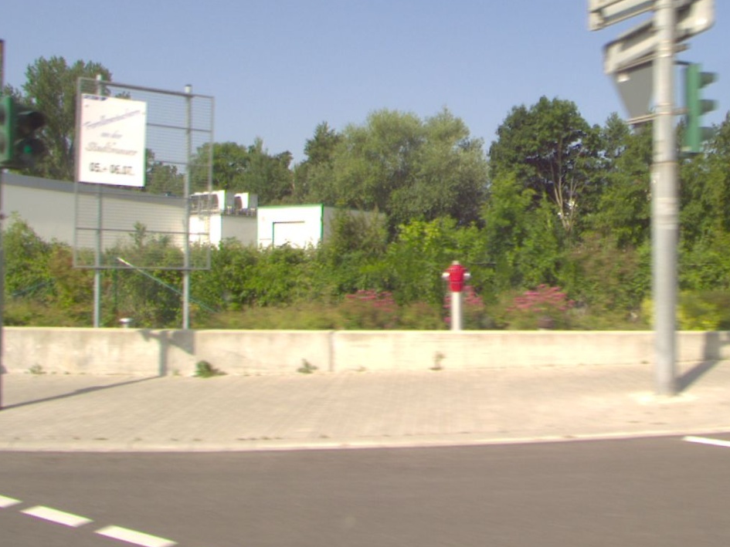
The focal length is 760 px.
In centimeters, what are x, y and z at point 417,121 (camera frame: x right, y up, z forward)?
(495, 1359, 7010)

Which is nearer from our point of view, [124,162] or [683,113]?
[683,113]

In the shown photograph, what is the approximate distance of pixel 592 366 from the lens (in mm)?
8673

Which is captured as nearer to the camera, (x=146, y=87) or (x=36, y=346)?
(x=36, y=346)

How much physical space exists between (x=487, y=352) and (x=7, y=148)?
538 centimetres

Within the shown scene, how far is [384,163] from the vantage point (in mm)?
68525

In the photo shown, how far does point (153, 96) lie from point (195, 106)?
607 mm

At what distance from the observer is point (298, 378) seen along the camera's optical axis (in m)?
8.74

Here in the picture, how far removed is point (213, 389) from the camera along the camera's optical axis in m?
8.39

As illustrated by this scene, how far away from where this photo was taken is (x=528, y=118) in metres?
56.9

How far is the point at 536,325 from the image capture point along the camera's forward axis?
9.78 m

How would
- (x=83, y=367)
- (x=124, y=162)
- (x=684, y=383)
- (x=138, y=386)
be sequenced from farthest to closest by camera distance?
(x=124, y=162) > (x=83, y=367) > (x=138, y=386) > (x=684, y=383)

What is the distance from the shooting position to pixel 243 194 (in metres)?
71.9

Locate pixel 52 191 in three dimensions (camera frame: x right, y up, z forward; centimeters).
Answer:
(-2340, 605, 6090)

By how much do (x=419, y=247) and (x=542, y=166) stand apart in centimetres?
3622

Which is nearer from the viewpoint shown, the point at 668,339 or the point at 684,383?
the point at 668,339

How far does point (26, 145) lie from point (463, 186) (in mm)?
55821

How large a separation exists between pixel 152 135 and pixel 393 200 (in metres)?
54.5

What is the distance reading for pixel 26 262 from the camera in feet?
108

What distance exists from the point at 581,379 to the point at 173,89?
739cm

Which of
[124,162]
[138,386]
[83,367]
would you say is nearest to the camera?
[138,386]

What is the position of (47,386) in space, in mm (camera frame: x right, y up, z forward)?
(-3449, -1194, 8905)

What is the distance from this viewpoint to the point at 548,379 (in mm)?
8139
